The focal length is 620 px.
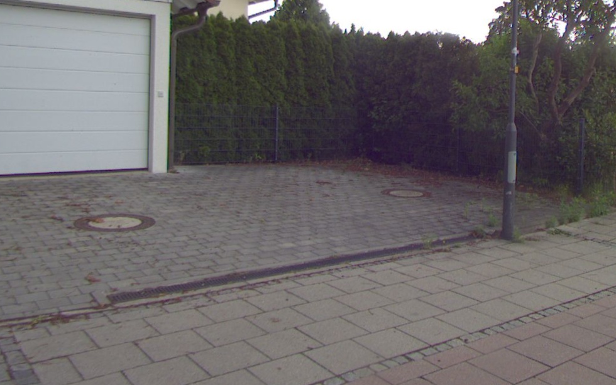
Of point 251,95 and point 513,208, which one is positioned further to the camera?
point 251,95

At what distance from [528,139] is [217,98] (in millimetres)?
5728

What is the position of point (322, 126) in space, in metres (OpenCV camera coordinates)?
(0.30, -1.30, 12.87)

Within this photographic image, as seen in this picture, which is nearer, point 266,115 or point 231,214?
point 231,214

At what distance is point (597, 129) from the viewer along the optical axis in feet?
29.3

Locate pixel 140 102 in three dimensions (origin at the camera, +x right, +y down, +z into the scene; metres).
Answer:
(-2.48, -1.31, 9.70)

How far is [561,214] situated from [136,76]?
6.37 meters

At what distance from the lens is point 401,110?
12.3 metres

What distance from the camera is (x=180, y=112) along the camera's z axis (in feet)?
36.9

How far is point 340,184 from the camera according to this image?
9516 mm

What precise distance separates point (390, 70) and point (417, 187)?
12.6 ft

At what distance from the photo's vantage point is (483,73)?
30.6 ft

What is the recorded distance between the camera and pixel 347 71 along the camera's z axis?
13253 mm

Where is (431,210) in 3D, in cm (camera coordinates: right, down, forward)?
(156, 22, 780)

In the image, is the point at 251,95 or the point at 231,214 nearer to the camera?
the point at 231,214

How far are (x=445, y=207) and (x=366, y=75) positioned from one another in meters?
5.92

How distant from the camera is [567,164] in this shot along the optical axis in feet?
34.3

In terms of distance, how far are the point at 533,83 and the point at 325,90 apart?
4315 mm

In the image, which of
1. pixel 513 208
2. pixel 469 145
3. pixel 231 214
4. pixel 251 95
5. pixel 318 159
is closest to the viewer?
pixel 231 214

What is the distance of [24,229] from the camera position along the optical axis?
20.7ft

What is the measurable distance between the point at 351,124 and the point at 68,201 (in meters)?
6.97

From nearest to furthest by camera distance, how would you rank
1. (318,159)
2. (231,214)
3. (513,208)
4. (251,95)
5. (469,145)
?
(231,214) < (513,208) < (469,145) < (251,95) < (318,159)

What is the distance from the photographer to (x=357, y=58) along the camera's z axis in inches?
529
